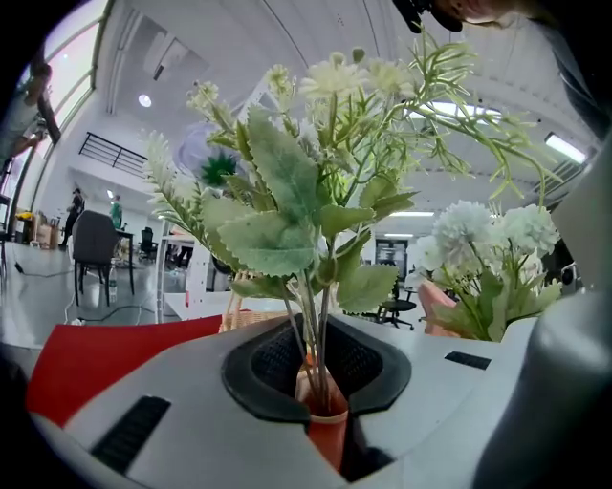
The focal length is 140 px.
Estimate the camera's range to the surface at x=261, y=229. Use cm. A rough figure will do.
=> 8 centimeters.
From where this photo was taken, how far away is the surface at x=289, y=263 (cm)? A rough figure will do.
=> 9 centimeters.
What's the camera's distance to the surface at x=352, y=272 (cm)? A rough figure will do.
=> 11 centimeters.
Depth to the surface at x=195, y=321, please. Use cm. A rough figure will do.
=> 33 centimeters.
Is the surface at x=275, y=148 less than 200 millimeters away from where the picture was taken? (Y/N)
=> Y.
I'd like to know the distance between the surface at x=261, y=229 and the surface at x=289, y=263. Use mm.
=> 28 millimeters.
